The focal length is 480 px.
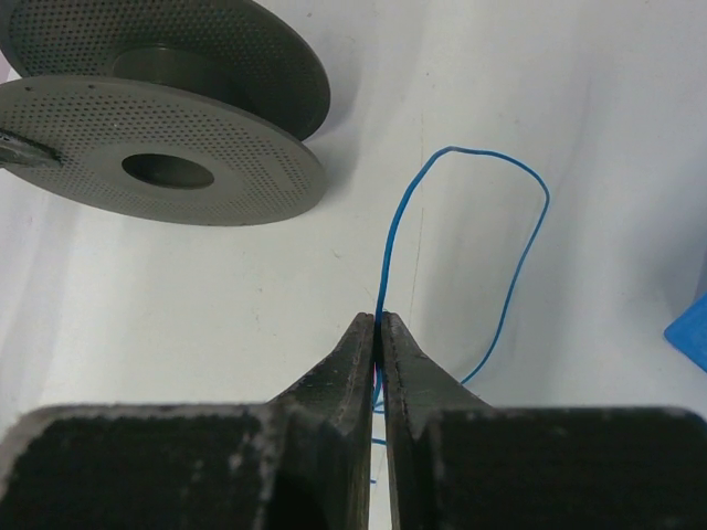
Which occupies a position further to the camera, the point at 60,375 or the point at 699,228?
the point at 60,375

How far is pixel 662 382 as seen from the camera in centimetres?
23.7

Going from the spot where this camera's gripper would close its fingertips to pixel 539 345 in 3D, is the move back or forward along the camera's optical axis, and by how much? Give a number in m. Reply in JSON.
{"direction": "forward", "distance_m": 0.122}

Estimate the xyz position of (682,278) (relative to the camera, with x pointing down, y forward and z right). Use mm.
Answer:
(7, 242, 176)

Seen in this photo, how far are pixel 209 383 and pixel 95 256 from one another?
8.36 inches

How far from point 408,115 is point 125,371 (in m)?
0.336

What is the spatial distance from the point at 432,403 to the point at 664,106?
27.6 cm

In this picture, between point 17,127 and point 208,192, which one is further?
point 208,192

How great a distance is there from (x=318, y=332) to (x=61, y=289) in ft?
1.085

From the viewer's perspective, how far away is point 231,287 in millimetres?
399

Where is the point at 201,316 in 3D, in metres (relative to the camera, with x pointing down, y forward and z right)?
(0.043, 0.408, -0.128)

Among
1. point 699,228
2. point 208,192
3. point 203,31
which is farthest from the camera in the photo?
point 208,192

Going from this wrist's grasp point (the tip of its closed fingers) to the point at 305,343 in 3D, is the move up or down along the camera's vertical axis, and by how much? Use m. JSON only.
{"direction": "down", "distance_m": 0.040}

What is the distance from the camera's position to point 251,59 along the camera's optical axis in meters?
0.282

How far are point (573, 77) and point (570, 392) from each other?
19.5 cm

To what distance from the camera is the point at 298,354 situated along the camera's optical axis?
1.155 feet

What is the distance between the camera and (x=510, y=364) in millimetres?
277

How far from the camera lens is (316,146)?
386mm

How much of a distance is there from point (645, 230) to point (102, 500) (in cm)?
29.0

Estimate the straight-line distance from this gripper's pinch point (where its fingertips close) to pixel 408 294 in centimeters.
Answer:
17.3

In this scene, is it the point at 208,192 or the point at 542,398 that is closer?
the point at 542,398

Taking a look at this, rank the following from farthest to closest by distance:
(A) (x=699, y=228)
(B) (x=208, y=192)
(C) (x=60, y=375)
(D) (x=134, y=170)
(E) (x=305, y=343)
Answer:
(C) (x=60, y=375), (E) (x=305, y=343), (B) (x=208, y=192), (D) (x=134, y=170), (A) (x=699, y=228)

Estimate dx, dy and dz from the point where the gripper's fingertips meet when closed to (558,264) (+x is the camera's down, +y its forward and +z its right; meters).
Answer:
(-0.018, 0.126, 0.114)

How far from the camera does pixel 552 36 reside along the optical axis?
307 mm

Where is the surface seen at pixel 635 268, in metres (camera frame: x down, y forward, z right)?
(0.002, 0.254, 0.157)

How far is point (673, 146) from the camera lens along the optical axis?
0.257 metres

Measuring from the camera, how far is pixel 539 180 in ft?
0.956
